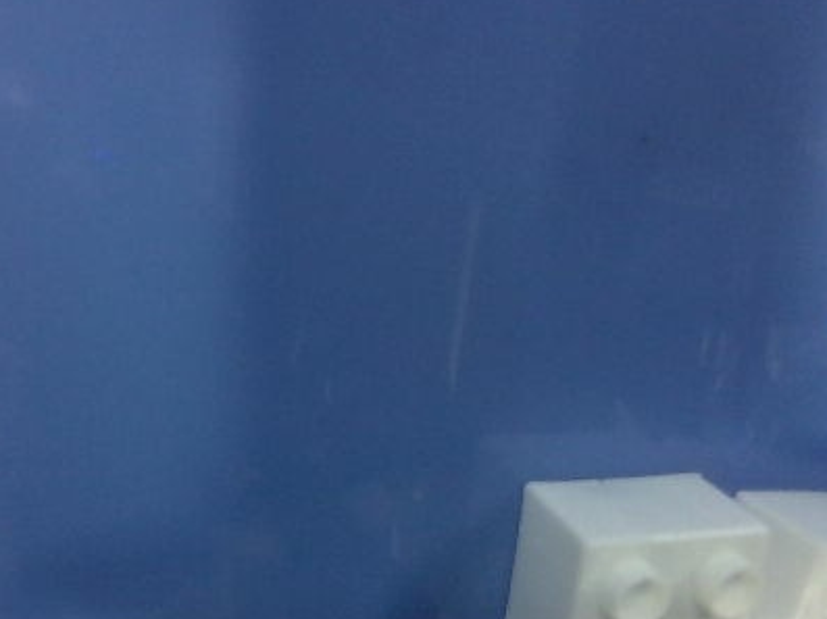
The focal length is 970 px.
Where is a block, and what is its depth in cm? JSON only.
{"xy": [634, 570], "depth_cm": 13.9}
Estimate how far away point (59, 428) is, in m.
0.131
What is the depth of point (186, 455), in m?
0.137
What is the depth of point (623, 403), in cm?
15.5
